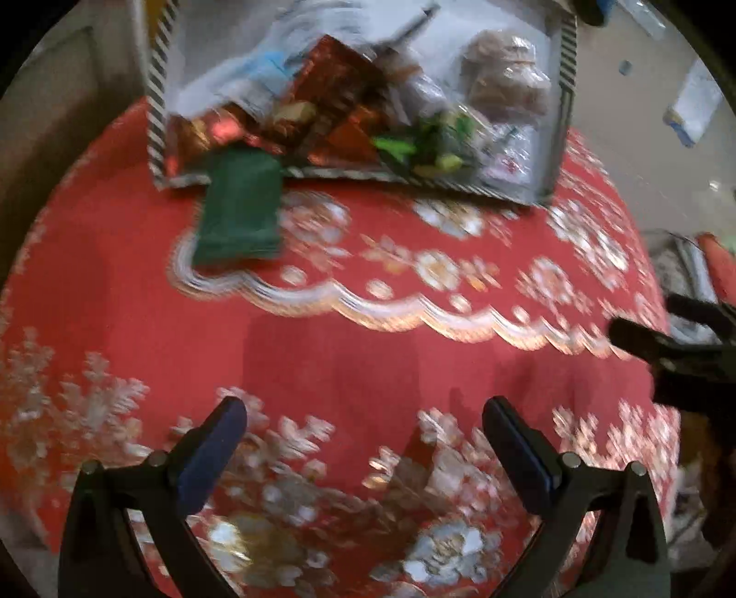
1. How much farther from the viewer is the spot at pixel column 593, row 192 than the spot at pixel column 295, row 538? Answer in centimetres.
About 22.4 cm.
2. Where along the depth axis is the spot at pixel column 318, row 340, counting from the camera? Answer in centimetres.
About 13.9 cm.
3. In this image, which is closer: the spot at pixel column 278, row 438 or the spot at pixel column 299, row 320?
The spot at pixel column 278, row 438.
4. How far into the scene is the spot at pixel column 201, row 365, counting from the camera? Answer in centimetres.
About 12.0 cm.
